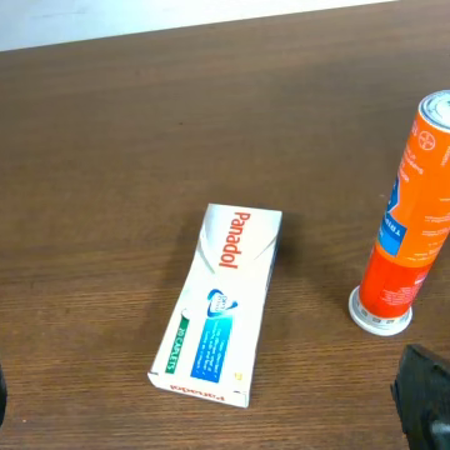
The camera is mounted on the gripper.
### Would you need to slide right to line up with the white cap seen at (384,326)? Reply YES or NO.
YES.

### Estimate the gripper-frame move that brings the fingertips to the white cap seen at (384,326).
Right by 102 mm; down by 78 mm; forward by 108 mm.

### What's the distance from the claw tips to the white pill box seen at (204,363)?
Roughly 113 mm.

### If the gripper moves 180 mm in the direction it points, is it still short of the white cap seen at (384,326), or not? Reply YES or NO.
NO.

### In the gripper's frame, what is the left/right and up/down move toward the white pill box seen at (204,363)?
Right by 1 mm; down by 79 mm.

